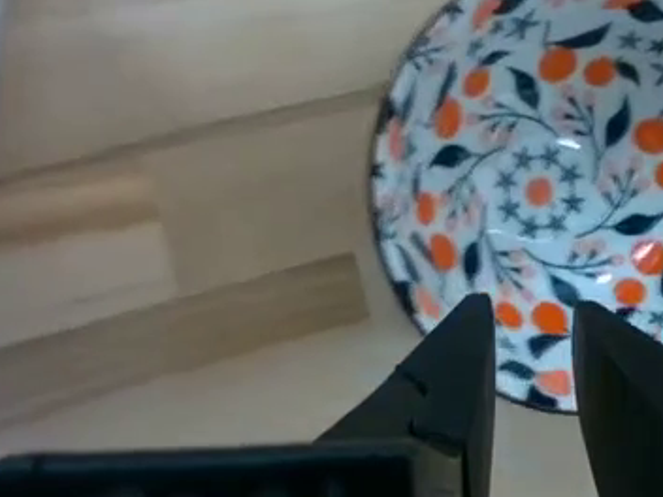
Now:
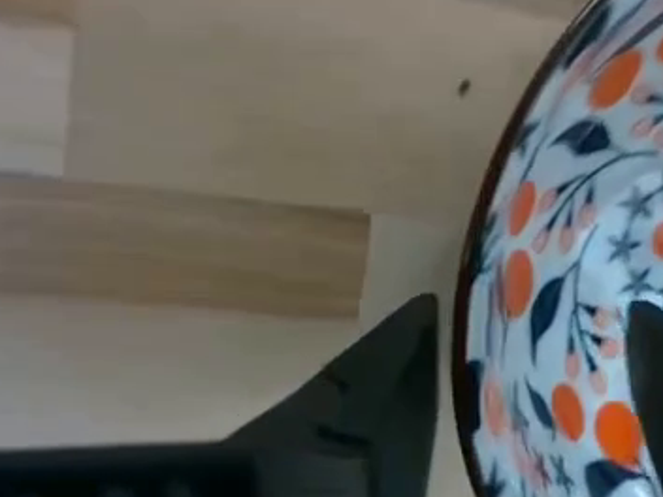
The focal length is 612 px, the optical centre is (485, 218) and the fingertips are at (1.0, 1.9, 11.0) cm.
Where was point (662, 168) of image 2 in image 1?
[511, 154]
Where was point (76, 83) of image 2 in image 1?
[169, 244]
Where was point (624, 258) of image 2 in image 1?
[514, 216]
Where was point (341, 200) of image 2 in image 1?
[334, 250]
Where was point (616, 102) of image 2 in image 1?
[458, 129]
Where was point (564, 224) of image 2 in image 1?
[463, 210]
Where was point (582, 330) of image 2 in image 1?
[503, 267]
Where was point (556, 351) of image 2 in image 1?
[489, 283]
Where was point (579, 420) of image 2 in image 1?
[518, 318]
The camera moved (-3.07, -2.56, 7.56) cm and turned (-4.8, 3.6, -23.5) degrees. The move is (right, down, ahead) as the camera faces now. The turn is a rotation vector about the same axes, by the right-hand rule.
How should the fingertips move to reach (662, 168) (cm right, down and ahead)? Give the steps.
In image 1: (511, 154)
Lens distortion: small
Without the rotation = (511, 154) rotated by (4.8, -3.6, 23.5) degrees = (508, 111)
Disparity in x = 508 − 662 = -154 px
Pixels from centre = 508 − 485 = 23 px
Depth = (focal length × move right − pixels from centre × move ahead) / disparity = (612 × (-3.07) − 23 × 7.56) / (-154) = (-1878.84 − 173.88) / (-154) = -2052.72 / (-154) = 13.3 cm
Right of the camera = (x − centre x) × depth / focal length = (662 − 485) × 13.3 / 612 = 3.8 cm
Down from the camera = (y − centre y) × depth / focal length = (168 − 218) × 13.3 / 612 = -1.1 cm
Offset = (right, down, depth) − fingertips = (3.8, -1.1, 13.3) − (1.0, 1.9, 11.0) = (2.8, -3.0, 2.3) cm
If I closed now, would that point be between the fingertips? no
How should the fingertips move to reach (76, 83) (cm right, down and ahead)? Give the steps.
In image 1: (169, 244)
Lens distortion: small
Without the rotation = (169, 244) rotated by (4.8, -3.6, 23.5) degrees = (144, 52)
Disparity in x = 144 − 76 = 68 px
Pixels from centre = 144 − 485 = -341 px
Depth = (focal length × move right − pixels from centre × move ahead) / disparity = (612 × (-3.07) − (-341) × 7.56) / 68 = (-1878.84 − (-2577.96)) / 68 = 699.12 / 68 = 10.3 cm
Right of the camera = (x − centre x) × depth / focal length = (76 − 485) × 10.3 / 612 = -6.9 cm
Down from the camera = (y − centre y) × depth / focal length = (83 − 218) × 10.3 / 612 = -2.3 cm
Offset = (right, down, depth) − fingertips = (-6.9, -2.3, 10.3) − (1.0, 1.9, 11.0) = (-7.9, -4.2, -0.7) cm
If I closed now, would that point be between the fingertips? no
